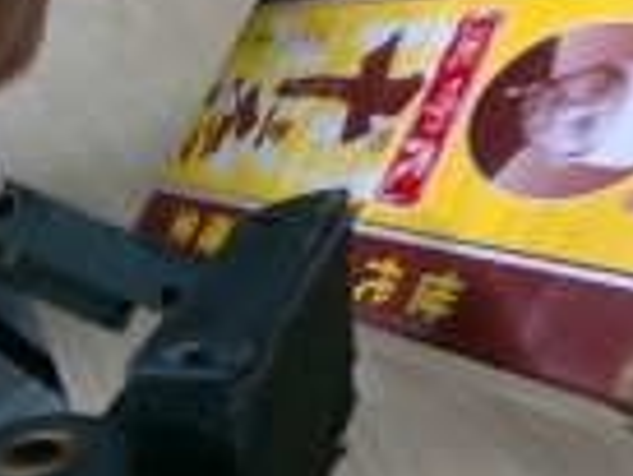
Question: What's the distance to pixel (311, 404) from the camera position?
A) 85 millimeters
B) 174 millimeters
Answer: A) 85 millimeters

Question: closest to cam between pixel (385, 6) and pixel (589, 353)?
A) pixel (385, 6)
B) pixel (589, 353)
Answer: B) pixel (589, 353)

Question: Pixel (6, 39) farther than pixel (214, 325) by?
A) 96 millimeters
B) 141 millimeters
C) 65 millimeters
Answer: B) 141 millimeters

Question: Is pixel (205, 76) less than 260 millimeters out from the lens?
A) No
B) Yes
Answer: A) No

Question: What depth does the camera see pixel (302, 390) at?
A) 124 millimeters
B) 82 millimeters
C) 54 millimeters
D) 189 millimeters
Answer: B) 82 millimeters

Question: Between pixel (589, 353) and pixel (311, 404), what's the distance?
A) 28 millimeters
B) 55 millimeters
Answer: A) 28 millimeters

